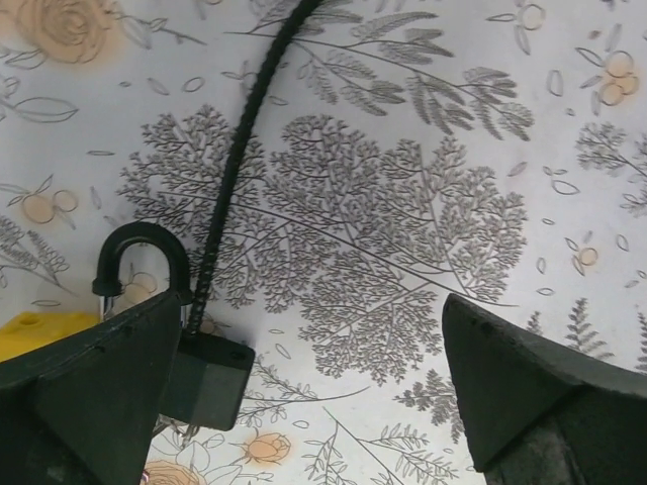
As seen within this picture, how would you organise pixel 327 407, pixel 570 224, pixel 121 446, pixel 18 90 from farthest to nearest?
1. pixel 327 407
2. pixel 570 224
3. pixel 18 90
4. pixel 121 446

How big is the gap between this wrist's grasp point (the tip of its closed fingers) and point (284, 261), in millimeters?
27

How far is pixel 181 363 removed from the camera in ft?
0.53

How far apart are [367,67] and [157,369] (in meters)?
0.12

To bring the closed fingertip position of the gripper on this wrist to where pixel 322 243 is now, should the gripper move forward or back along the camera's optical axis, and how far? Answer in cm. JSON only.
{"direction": "forward", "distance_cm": 2.0}

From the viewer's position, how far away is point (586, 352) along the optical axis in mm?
191

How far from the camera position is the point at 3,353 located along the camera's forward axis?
14.6 centimetres

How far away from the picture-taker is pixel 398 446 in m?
0.20

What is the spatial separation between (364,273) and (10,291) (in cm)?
14.0

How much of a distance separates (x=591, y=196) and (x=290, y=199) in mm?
116

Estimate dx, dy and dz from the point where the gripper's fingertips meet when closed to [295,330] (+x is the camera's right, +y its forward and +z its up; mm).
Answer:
(-6, 31, -16)

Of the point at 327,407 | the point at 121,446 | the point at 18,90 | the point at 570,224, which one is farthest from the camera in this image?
the point at 327,407

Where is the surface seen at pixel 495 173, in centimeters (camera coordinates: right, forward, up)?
(6.5, 16.4, 2.6)

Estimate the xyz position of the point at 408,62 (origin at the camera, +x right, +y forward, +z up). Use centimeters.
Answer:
(2.9, 15.0, 6.2)

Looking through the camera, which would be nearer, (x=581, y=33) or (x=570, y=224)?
(x=581, y=33)

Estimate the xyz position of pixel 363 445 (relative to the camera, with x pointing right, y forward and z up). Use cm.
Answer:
(1.8, 20.0, -9.4)

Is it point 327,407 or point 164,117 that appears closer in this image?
point 164,117

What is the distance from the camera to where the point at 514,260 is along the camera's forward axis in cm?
17.6

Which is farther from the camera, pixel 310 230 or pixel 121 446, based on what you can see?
pixel 310 230

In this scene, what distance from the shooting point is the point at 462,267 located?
6.89 inches

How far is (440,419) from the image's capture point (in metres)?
0.20

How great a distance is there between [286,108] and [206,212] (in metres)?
0.05

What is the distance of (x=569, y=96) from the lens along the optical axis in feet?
0.52

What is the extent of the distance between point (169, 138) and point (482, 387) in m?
0.13

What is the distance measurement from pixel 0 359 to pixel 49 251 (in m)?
0.04

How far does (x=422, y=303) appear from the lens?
0.588 feet

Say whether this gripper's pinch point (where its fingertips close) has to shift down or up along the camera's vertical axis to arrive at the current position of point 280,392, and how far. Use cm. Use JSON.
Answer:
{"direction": "down", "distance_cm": 4.5}
